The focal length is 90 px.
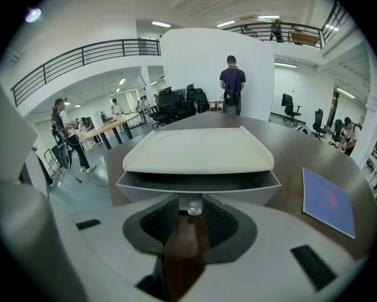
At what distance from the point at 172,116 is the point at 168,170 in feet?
8.352

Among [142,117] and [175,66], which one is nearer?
[175,66]

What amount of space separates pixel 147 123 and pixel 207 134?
4205 mm

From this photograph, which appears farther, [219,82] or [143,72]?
[143,72]

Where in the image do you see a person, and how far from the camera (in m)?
(232, 78), 1.357 m

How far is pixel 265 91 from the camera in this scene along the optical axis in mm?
1588

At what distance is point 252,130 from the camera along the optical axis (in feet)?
1.271

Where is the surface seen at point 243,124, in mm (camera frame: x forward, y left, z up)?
(464, -310, 149)

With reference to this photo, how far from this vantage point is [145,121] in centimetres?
381.5

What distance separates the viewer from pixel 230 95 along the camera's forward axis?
1526 mm

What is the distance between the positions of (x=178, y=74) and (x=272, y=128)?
152.24 inches

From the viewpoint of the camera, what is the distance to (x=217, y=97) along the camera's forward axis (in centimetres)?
246.3

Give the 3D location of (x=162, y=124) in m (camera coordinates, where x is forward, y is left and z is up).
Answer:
(3.145, 0.929, 0.938)

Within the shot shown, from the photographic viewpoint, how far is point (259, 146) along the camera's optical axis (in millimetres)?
142

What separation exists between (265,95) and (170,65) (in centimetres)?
354.5

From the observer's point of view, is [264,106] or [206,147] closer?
[206,147]

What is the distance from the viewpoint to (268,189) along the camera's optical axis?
0.095 m

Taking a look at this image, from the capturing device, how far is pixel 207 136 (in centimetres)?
19.9
